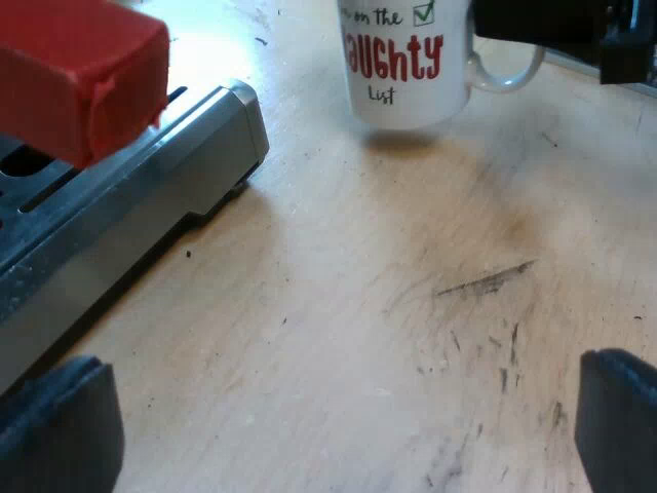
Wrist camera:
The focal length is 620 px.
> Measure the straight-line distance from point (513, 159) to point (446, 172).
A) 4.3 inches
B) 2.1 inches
B)
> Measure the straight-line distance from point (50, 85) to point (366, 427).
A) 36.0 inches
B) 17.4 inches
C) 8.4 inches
C)
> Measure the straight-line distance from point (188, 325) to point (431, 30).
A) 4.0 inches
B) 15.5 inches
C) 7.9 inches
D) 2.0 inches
C)
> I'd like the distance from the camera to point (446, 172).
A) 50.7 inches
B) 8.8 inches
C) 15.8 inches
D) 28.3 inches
C)
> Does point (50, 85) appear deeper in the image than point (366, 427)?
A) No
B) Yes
A)
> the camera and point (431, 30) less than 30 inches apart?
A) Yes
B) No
A)
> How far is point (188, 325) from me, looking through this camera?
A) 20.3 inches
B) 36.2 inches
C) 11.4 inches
C)
